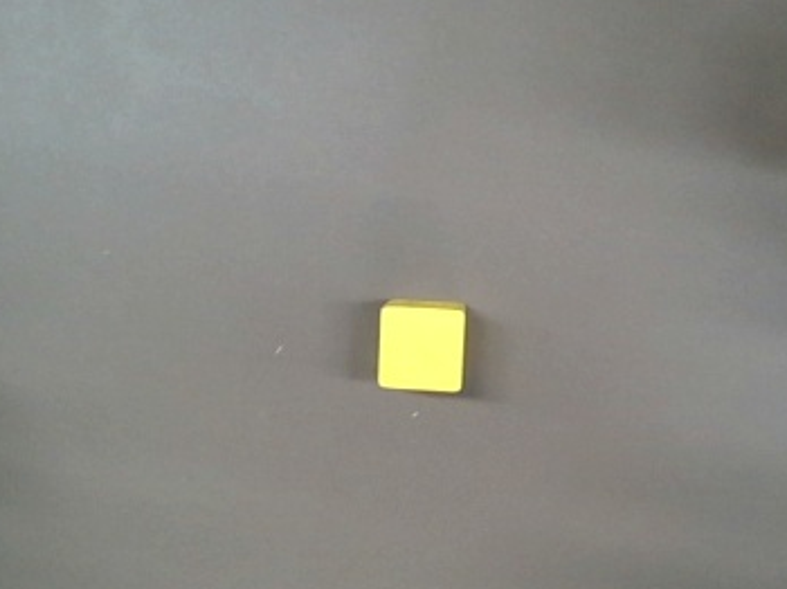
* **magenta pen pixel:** no magenta pen visible
